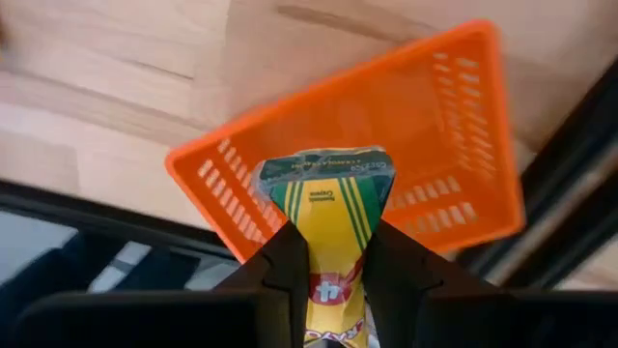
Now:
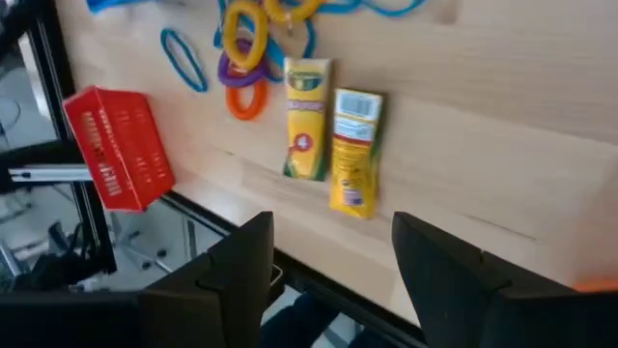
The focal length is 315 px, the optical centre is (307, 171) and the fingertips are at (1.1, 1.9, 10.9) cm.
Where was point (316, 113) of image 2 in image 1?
out of view
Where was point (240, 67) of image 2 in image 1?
out of view
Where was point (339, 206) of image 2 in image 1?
out of view
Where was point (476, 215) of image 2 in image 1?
[134, 58]
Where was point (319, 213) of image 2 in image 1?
out of view
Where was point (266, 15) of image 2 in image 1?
out of view
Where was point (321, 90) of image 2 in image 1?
out of view
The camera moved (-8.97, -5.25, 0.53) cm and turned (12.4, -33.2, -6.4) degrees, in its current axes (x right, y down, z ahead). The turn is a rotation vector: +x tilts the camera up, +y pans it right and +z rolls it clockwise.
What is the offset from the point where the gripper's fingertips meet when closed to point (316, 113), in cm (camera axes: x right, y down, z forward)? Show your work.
Same point in image 1: out of view, so can't triangulate
Depth by eye ≈ 23.6 cm
Right of the camera = (x - centre x) * depth / focal length = (316 - 307) * 23.6 / 315 = 0.7 cm
Down from the camera = (y - centre y) * depth / focal length = (113 - 171) * 23.6 / 315 = -4.3 cm
Offset = (right, down, depth) - fingertips = (0.7, -4.3, 23.6) - (1.1, 1.9, 10.9) = (-0.4, -6.2, 12.7) cm
Between the fingers? no
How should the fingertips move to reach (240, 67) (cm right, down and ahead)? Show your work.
Same point in image 1: out of view, so can't triangulate
Depth by eye ≈ 25.9 cm
Right of the camera = (x - centre x) * depth / focal length = (240 - 307) * 25.9 / 315 = -5.5 cm
Down from the camera = (y - centre y) * depth / focal length = (67 - 171) * 25.9 / 315 = -8.6 cm
Offset = (right, down, depth) - fingertips = (-5.5, -8.6, 25.9) - (1.1, 1.9, 10.9) = (-6.6, -10.5, 15.0) cm
Between the fingers? no
